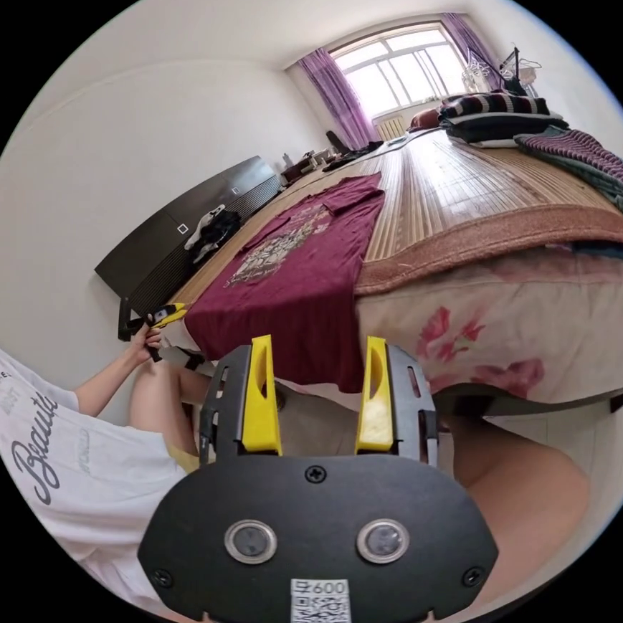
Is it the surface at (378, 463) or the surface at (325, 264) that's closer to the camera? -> The surface at (378, 463) is in front.
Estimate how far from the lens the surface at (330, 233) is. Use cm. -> 51 centimeters or so.
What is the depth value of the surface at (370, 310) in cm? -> That's 28 centimeters.
